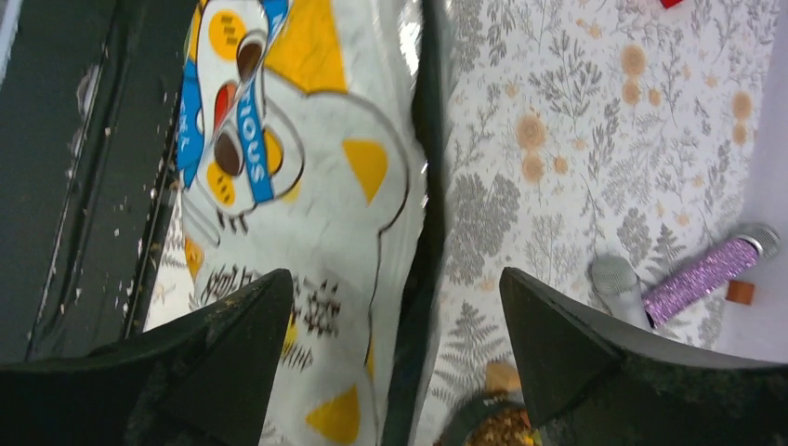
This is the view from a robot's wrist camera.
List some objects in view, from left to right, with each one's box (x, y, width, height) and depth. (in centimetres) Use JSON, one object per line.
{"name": "small brown wooden block", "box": [486, 362, 35, 30], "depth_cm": 42.2}
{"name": "grey microphone", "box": [590, 255, 61, 76], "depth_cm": 45.3}
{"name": "purple glitter microphone", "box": [643, 224, 136, 103], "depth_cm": 51.9}
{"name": "small brown wooden block", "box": [726, 281, 29, 25], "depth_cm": 55.4}

